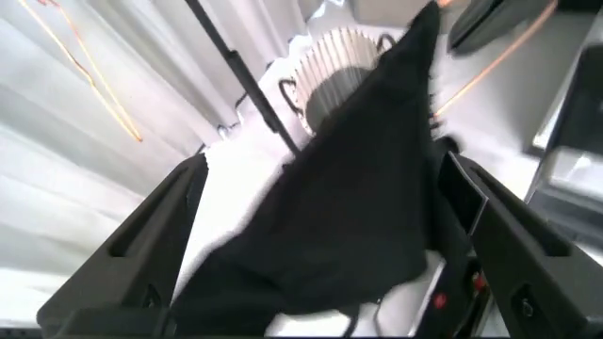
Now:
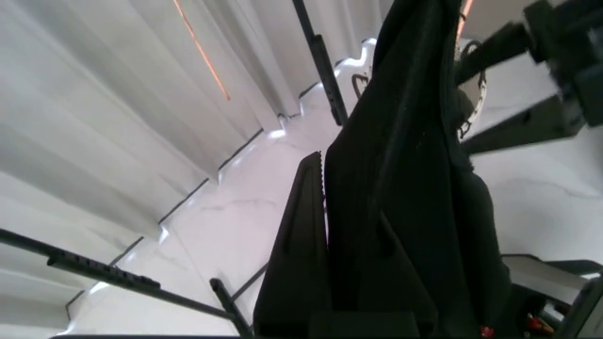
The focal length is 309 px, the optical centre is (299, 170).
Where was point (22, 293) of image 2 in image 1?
out of view
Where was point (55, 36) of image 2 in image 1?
out of view
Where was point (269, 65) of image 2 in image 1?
[198, 79]
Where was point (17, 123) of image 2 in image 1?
out of view
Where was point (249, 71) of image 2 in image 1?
[177, 88]
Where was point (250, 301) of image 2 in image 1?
hidden
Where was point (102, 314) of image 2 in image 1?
out of view
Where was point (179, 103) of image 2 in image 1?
[107, 132]
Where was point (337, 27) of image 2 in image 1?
[261, 31]
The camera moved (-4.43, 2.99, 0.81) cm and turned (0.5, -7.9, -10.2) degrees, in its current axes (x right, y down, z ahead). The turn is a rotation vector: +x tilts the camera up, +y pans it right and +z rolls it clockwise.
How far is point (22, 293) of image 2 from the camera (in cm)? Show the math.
Same point in image 1: out of view, so can't triangulate
Estimated depth ≈ 128.7 cm
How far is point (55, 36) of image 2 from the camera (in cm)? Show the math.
Same point in image 1: out of view, so can't triangulate
Estimated depth ≈ 91.5 cm
